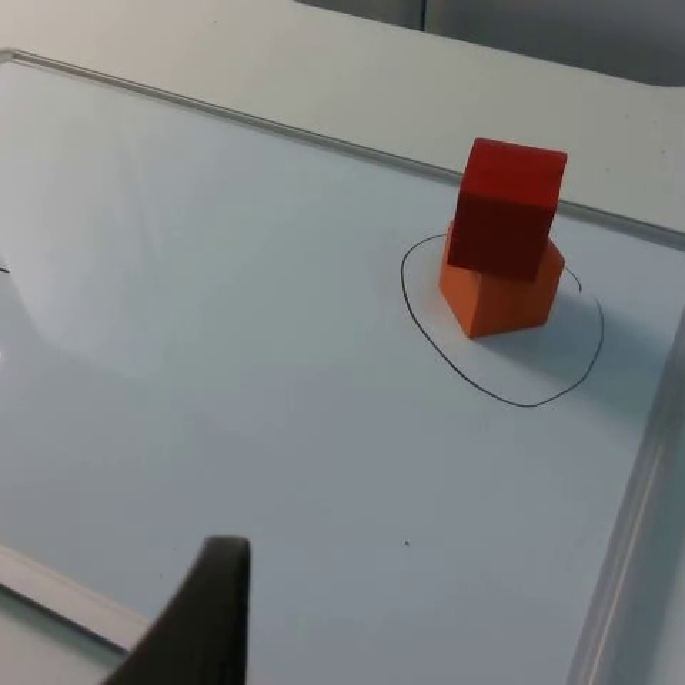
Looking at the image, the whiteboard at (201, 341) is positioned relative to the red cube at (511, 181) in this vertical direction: down.
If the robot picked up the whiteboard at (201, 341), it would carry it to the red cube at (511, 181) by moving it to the right in the frame.
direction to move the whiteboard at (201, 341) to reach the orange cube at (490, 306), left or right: right
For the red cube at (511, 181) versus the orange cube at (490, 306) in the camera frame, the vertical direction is up.
